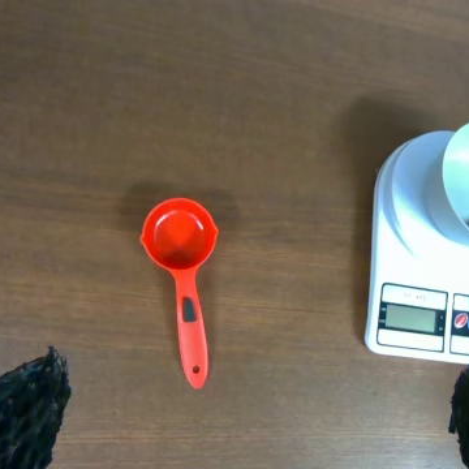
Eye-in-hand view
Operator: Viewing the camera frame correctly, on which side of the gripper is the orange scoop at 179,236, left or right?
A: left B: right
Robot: A
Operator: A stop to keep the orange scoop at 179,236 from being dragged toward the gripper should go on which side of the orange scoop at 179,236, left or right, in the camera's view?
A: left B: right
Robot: B
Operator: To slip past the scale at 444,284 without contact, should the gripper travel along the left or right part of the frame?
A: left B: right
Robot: A
